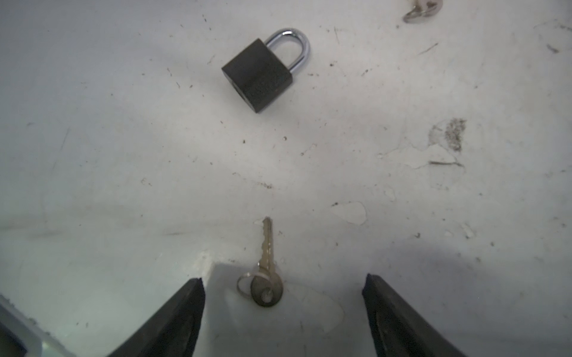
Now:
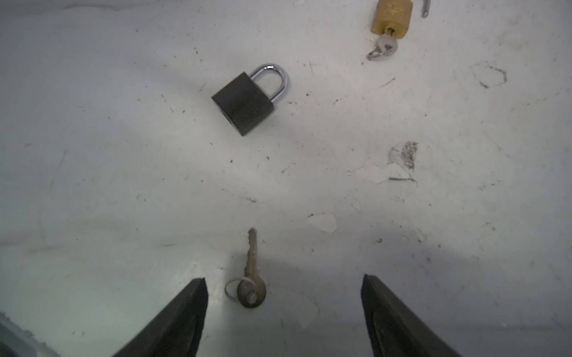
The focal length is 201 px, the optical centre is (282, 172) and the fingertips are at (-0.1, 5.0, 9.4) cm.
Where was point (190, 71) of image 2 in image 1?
[198, 41]
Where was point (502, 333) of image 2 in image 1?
out of view
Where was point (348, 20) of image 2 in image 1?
out of view
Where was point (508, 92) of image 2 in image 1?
out of view
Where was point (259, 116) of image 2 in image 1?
[275, 89]
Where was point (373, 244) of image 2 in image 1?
[410, 239]
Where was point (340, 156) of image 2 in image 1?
[370, 136]
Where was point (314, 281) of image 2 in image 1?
[339, 280]
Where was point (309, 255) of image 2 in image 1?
[333, 249]
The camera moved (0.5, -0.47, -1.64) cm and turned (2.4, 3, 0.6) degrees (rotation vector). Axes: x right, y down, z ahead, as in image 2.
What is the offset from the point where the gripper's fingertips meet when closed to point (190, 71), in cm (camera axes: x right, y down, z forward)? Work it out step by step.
In image 1: (198, 41)
Lens distortion: small
With the camera's turn undone = (198, 41) rotated by (-2.4, -3, -0.6) degrees = (186, 51)
Parallax in y = 51 - 71 = -20 px
Pixels from centre = 51 - 172 = -121 px
Depth = (focal length × move down - pixels from centre × move ahead) / parallax = (201 × (-0.47) - (-121) × (-1.64)) / (-20) = (-94.47 - 198.44) / (-20) = -292.91 / (-20) = 14.6 cm
Right of the camera ≈ -6.7 cm
Down from the camera ≈ -6.9 cm
From the fingertips = (right, down, depth) - fingertips = (-6.7, -6.9, 14.6) - (-0.1, 5.0, 9.4) = (-6.6, -11.9, 5.2) cm
Between the fingers? no
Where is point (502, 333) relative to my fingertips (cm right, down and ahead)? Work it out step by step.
In image 1: out of view, so can't triangulate
Depth ≈ 10.8 cm
Right of the camera ≈ 11.8 cm
Down from the camera ≈ 8.1 cm
From the fingertips = (right, down, depth) - fingertips = (11.8, 8.1, 10.8) - (-0.1, 5.0, 9.4) = (11.9, 3.1, 1.4) cm
Between the fingers? no
